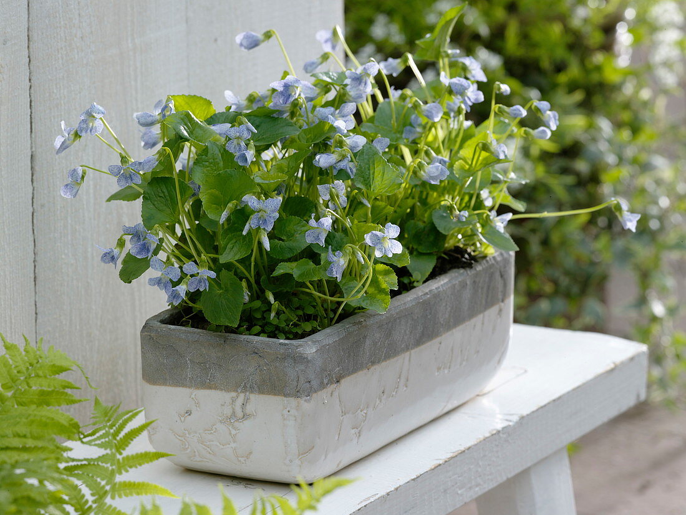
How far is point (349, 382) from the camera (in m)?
1.627
